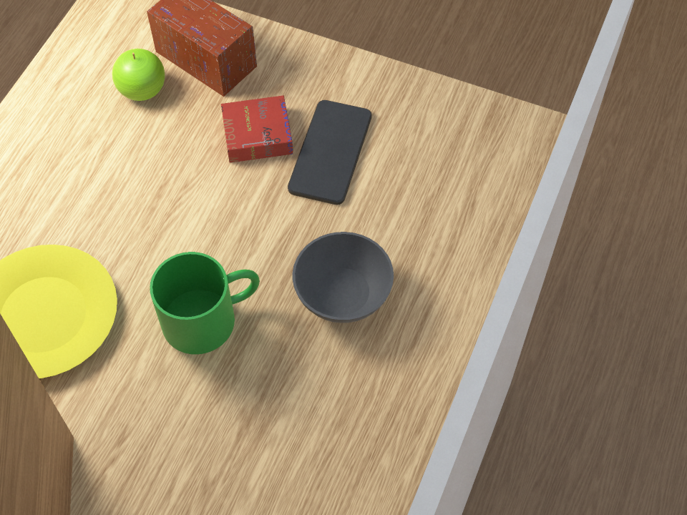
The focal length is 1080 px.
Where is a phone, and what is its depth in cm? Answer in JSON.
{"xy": [330, 152], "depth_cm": 136.4}
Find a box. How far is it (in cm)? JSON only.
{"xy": [257, 129], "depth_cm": 135.9}
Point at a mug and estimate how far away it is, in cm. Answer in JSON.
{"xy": [195, 295], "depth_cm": 126.4}
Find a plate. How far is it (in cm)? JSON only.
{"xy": [56, 305], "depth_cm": 125.8}
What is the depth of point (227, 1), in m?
2.651
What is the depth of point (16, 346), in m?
0.974
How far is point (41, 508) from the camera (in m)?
1.018
